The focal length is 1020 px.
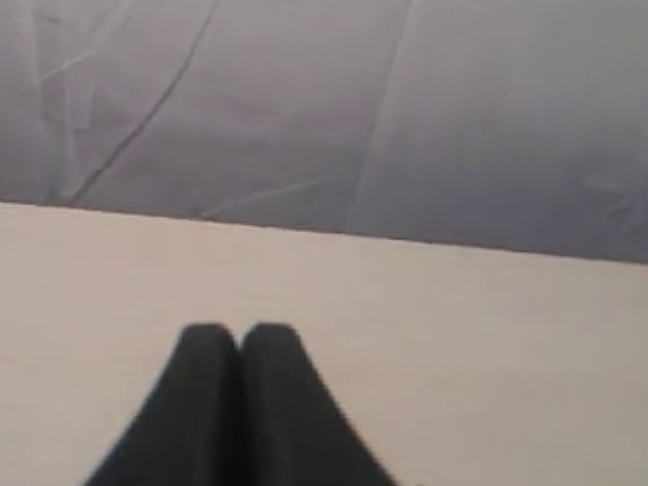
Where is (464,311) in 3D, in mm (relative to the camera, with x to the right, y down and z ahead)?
(95, 45, 720)

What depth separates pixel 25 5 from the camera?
2.484ft

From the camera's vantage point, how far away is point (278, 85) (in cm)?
84.9

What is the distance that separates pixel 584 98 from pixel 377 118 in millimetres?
187

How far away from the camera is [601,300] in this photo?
0.79 m

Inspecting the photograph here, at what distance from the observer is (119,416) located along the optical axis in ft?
1.73

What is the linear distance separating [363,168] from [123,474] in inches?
32.71

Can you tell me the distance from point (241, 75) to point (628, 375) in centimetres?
37.0

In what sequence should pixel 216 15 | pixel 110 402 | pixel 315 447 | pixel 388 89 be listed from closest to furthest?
1. pixel 315 447
2. pixel 110 402
3. pixel 216 15
4. pixel 388 89

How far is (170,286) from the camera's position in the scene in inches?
25.38

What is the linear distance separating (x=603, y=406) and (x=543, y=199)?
0.34m

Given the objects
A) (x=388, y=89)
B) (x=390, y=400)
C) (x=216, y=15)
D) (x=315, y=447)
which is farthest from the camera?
(x=388, y=89)

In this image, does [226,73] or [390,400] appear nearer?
[390,400]

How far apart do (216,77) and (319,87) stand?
0.09 metres

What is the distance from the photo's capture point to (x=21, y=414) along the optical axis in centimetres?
50.8

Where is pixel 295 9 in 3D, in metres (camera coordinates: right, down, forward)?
(-0.023, -0.190, 0.816)

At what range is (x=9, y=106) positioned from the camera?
2.615ft

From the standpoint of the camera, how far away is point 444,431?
0.60 metres

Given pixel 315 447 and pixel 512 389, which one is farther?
pixel 512 389

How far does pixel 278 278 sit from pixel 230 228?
6.5 centimetres

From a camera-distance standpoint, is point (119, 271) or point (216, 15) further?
point (216, 15)

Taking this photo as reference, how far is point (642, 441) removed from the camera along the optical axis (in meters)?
0.64

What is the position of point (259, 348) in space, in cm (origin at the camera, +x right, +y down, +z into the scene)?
(-0.7, 1.1, 10.9)
